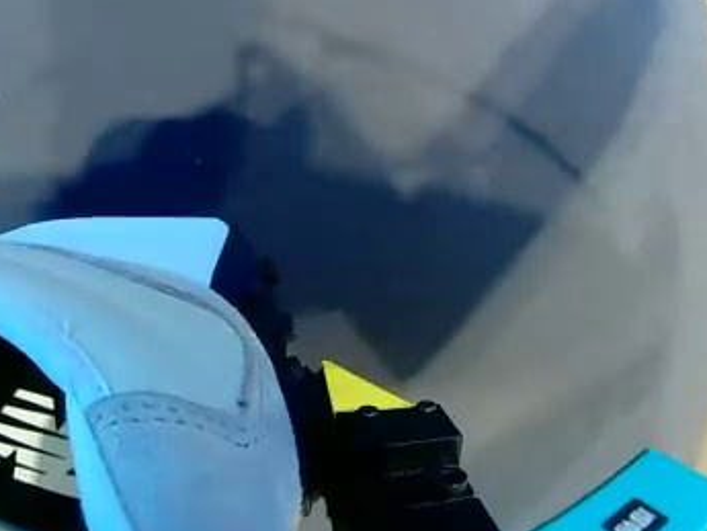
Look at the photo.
Query: Depth estimate for the point at (x=626, y=417), please.
Result: 13.9 inches
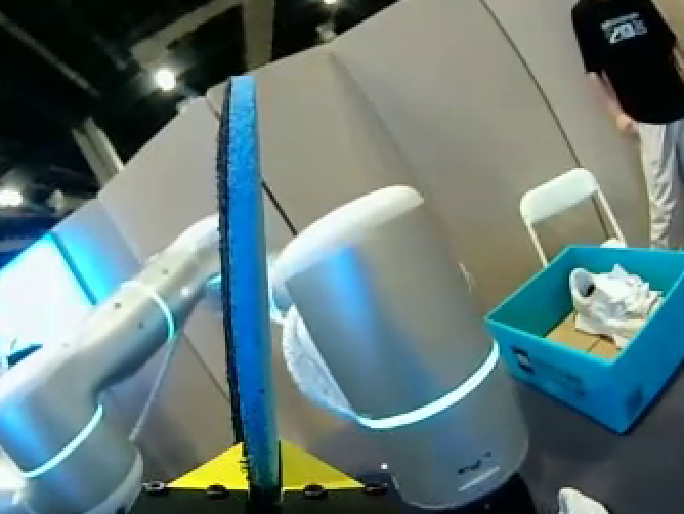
Query: Depth estimate for the point at (x=195, y=11), please.
Result: 179.5 inches
